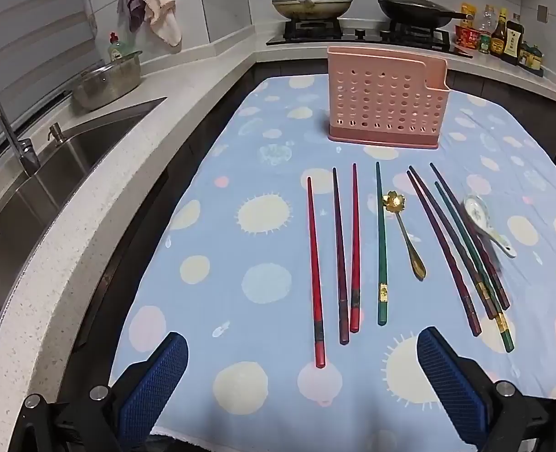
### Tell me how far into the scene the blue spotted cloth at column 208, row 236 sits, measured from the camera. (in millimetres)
315 mm

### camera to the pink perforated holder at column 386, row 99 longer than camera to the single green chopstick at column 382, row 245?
yes

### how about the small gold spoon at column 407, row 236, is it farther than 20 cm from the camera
yes

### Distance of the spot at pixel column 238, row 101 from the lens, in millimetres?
683 mm

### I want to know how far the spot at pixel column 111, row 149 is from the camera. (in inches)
15.9 in

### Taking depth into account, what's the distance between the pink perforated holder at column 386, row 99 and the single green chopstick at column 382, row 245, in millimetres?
225 mm

